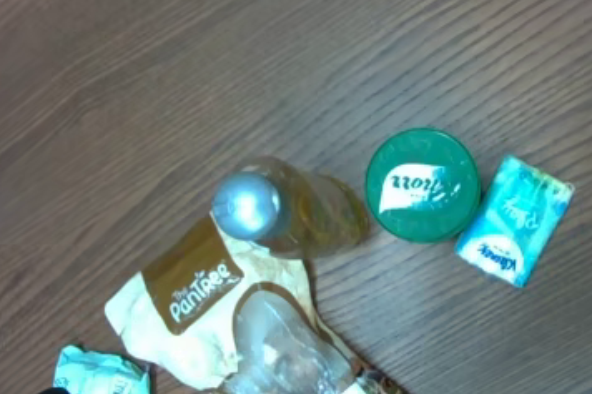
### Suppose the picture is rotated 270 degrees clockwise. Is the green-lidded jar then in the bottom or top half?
Top.

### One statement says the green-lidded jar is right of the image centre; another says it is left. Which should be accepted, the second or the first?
The first.

